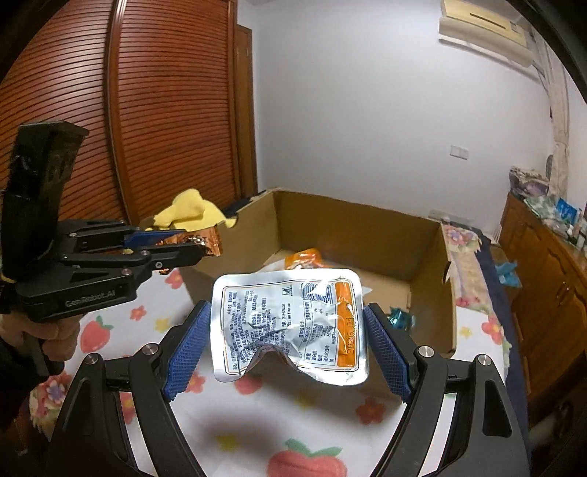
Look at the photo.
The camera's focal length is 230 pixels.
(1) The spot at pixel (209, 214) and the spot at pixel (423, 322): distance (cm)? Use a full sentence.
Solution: The distance from the spot at pixel (209, 214) to the spot at pixel (423, 322) is 72.4 cm.
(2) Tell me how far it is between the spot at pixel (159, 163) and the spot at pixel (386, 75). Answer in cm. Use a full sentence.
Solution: From the spot at pixel (159, 163) to the spot at pixel (386, 75) it is 176.1 cm.
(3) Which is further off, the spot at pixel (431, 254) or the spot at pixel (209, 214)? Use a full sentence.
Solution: In terms of distance to the camera, between the spot at pixel (431, 254) and the spot at pixel (209, 214) the larger belongs to the spot at pixel (209, 214).
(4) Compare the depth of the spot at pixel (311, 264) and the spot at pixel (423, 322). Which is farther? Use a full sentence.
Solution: Of the spot at pixel (311, 264) and the spot at pixel (423, 322), the one sitting further away is the spot at pixel (311, 264).
